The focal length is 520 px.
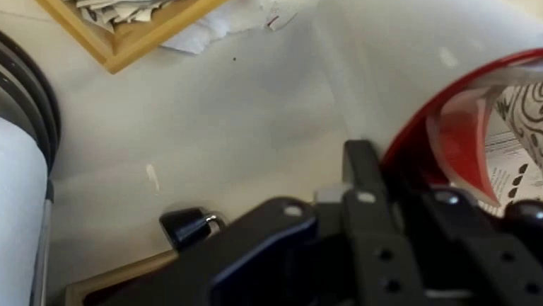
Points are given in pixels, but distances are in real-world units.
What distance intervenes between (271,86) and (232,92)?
2.7 centimetres

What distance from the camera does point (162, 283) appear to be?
0.097 meters

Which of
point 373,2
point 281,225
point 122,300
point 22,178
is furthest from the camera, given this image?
point 22,178

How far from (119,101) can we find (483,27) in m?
0.242

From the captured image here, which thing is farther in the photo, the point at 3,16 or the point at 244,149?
the point at 244,149

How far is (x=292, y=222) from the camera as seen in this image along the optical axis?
0.116m

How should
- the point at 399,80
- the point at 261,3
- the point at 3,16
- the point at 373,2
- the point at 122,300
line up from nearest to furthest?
the point at 122,300
the point at 399,80
the point at 373,2
the point at 3,16
the point at 261,3

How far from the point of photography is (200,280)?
0.097 m

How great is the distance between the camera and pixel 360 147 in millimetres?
161

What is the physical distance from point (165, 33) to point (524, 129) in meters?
0.225

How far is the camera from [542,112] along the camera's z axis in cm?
30.2

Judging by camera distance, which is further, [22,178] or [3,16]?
[3,16]

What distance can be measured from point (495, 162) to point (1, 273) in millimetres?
405

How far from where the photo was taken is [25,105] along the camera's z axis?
281 millimetres

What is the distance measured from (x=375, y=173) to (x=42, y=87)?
234 mm

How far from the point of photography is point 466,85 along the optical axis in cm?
13.9

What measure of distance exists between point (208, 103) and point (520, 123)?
0.658 feet

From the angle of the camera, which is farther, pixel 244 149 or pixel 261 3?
pixel 244 149

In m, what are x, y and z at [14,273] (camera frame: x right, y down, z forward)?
(-0.110, 0.051, 0.229)

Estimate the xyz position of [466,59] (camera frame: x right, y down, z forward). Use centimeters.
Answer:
(5.4, -2.6, 14.0)

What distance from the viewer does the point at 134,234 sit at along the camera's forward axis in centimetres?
41.7

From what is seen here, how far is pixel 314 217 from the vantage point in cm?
12.0

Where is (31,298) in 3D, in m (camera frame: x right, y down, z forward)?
(-0.115, 0.070, 0.256)
